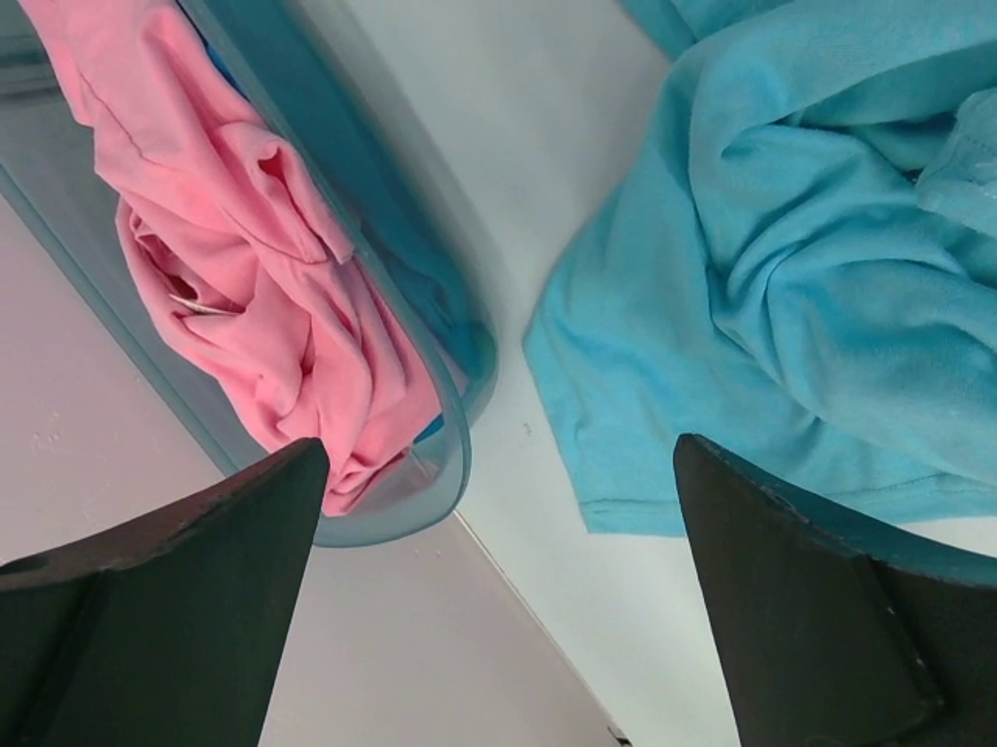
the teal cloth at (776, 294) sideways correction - 3.7 in to the right
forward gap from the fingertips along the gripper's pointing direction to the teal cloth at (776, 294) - 2.7 in
